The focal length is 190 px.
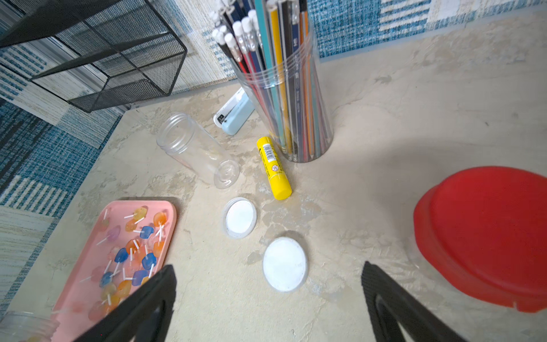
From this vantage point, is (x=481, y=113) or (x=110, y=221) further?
(x=110, y=221)

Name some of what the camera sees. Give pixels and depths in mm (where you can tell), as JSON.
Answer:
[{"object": "yellow glue stick", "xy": [273, 166], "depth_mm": 273}, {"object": "pencil holder", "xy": [289, 103], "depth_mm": 201}, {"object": "pale blue stapler", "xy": [234, 114], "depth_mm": 357}, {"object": "empty clear jar", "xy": [195, 150]}, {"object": "red lid", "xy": [485, 236], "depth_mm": 105}]

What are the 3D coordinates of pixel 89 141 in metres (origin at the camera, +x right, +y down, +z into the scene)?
(-0.570, -0.080, 0.605)

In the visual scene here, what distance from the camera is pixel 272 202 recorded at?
278 millimetres

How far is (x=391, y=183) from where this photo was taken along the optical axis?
0.227 meters

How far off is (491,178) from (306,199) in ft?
0.558

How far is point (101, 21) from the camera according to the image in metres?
0.428

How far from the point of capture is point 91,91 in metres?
0.604

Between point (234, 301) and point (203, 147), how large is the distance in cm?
18.8

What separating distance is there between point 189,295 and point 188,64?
1.557ft

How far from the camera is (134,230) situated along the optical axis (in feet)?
1.141

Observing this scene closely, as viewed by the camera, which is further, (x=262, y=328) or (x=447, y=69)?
(x=447, y=69)

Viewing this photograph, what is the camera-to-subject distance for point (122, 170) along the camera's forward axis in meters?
0.478

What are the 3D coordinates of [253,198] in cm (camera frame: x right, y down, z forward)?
(-2.6, 4.1, 29.3)

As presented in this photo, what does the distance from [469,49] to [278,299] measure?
0.396 metres

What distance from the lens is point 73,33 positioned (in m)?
0.469

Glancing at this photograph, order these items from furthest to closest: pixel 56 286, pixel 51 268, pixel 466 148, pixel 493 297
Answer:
pixel 51 268
pixel 56 286
pixel 466 148
pixel 493 297

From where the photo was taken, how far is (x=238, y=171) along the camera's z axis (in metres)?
0.326
